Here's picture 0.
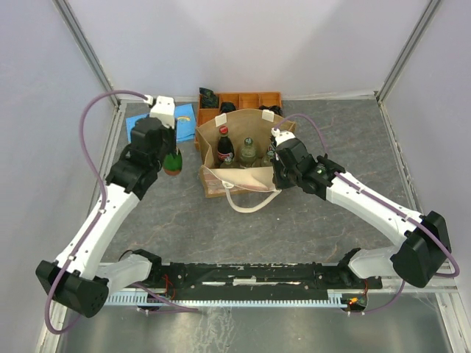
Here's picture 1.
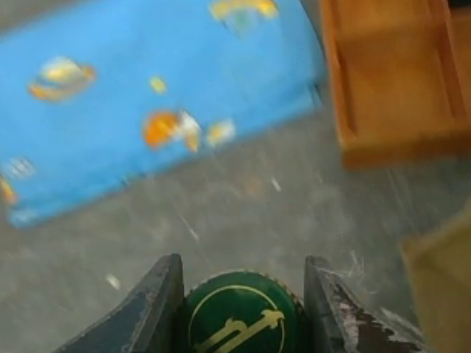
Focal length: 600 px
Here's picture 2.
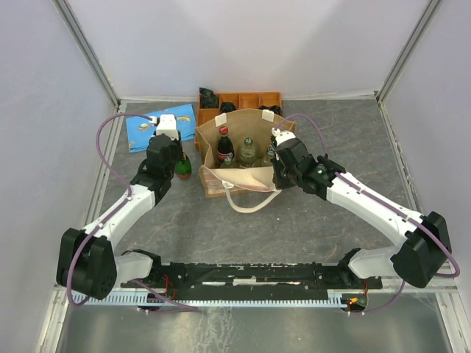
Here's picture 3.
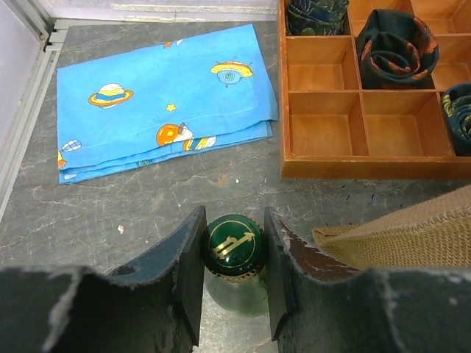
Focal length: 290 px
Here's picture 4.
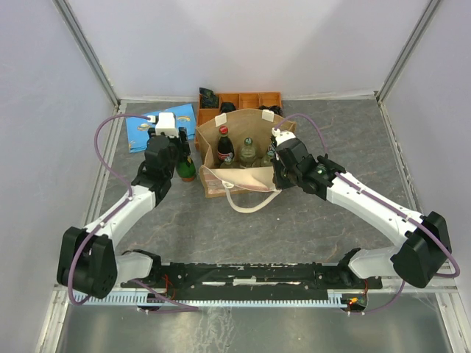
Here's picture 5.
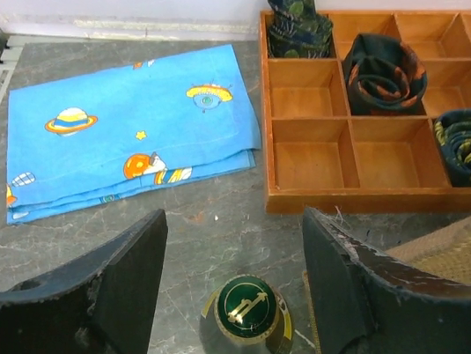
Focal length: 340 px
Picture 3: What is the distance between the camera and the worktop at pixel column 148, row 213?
0.329 meters.

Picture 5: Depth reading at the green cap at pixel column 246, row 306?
Its depth is about 0.142 meters.

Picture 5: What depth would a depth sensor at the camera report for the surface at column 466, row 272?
Roughly 0.117 meters.

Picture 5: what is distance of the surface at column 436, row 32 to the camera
The camera is 0.449 meters from the surface at column 436, row 32.

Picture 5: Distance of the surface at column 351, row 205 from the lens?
I'd say 0.338 meters.

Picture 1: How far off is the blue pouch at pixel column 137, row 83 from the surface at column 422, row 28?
~0.229 meters

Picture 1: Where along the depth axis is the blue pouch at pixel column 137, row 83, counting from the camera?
The depth is 0.500 meters.

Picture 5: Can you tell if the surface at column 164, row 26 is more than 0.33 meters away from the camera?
Yes

